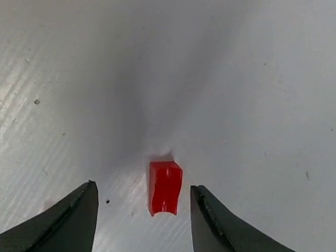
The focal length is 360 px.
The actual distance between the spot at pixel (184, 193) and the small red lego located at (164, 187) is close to twenty-one millimetres.
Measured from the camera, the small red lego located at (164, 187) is two hundred ten millimetres away.
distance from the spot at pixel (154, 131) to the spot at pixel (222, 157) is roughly forty-seven millimetres
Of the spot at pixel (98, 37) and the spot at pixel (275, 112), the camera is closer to the spot at pixel (98, 37).
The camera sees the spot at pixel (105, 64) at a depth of two hundred two millimetres.
